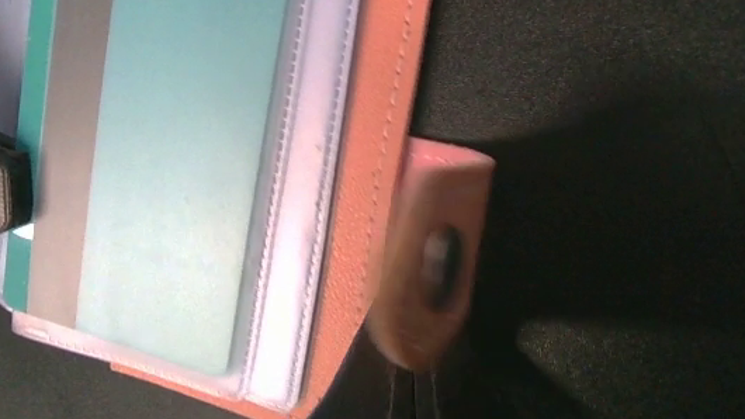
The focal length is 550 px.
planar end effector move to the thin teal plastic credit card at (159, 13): left: 4.9 centimeters; up: 4.6 centimeters
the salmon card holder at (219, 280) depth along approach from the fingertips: 0.9 centimeters
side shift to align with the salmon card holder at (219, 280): left: 3.7 centimeters
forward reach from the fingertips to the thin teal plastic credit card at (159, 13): 3.1 centimeters
